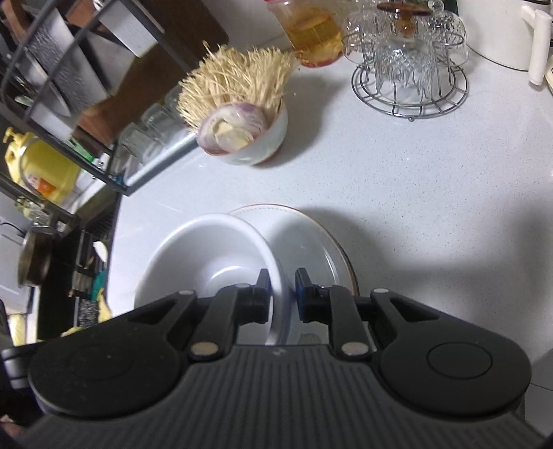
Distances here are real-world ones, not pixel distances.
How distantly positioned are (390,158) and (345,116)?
93mm

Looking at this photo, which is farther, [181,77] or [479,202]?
[181,77]

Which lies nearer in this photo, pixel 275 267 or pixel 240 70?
pixel 275 267

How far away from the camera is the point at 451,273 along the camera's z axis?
0.182 metres

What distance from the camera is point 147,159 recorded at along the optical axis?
48.5cm

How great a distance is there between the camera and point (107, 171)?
44.4 centimetres

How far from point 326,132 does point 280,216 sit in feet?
0.498

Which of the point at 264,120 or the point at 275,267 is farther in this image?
the point at 264,120

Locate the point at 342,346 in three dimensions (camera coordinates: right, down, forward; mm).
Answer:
(16, 33, 56)

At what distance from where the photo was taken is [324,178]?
0.932 ft

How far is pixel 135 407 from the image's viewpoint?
0.032 metres

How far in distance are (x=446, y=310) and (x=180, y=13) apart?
52.2 cm

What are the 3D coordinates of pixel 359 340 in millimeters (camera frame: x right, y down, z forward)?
(21, 33, 59)

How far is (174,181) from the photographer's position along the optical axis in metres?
0.415

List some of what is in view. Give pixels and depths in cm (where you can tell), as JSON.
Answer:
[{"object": "patterned plate", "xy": [311, 238], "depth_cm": 20.4}, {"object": "sink", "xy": [69, 269], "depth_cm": 76.7}, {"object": "dish rack", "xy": [71, 47]}]

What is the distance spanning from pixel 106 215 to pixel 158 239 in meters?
0.320

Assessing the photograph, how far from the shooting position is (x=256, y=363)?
1.99 inches

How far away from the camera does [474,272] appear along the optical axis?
0.562 feet
